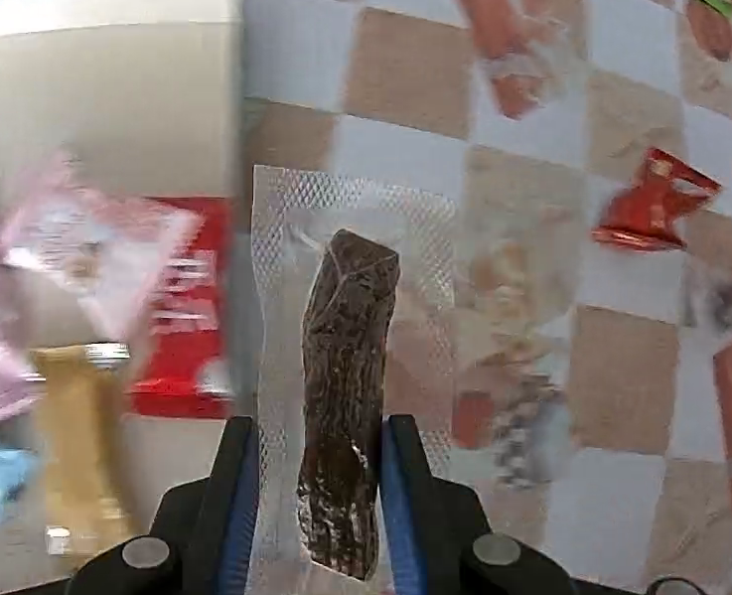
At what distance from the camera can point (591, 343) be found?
27.4 cm

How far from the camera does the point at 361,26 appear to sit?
0.28 m

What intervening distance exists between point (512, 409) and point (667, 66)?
21.9cm

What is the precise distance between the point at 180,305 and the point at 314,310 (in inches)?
4.85

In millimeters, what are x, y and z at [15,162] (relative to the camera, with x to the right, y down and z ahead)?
(-160, -62, 243)

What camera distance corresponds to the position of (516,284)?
273mm

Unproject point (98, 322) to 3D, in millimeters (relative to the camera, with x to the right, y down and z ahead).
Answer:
(-102, 10, 220)

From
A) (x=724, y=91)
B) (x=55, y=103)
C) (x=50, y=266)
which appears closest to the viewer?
(x=50, y=266)

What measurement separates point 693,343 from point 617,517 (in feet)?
0.31

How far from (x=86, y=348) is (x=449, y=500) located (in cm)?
18.2

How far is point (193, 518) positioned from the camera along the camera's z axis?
8.5cm

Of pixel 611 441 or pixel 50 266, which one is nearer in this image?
pixel 50 266

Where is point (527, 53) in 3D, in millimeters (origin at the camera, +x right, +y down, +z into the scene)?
(87, -127, 295)

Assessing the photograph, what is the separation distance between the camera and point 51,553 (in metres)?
0.22

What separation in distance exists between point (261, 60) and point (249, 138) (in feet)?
0.14

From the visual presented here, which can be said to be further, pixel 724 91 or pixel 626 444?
pixel 724 91

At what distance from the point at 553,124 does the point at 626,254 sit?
0.07 metres

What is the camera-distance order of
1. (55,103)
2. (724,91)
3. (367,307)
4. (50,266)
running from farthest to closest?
(724,91) → (55,103) → (50,266) → (367,307)

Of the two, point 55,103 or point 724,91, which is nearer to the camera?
point 55,103

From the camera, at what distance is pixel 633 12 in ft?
1.02

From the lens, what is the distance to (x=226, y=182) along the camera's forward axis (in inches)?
10.13

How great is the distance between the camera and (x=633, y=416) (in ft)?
0.89

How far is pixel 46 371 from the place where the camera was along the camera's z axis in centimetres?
22.2
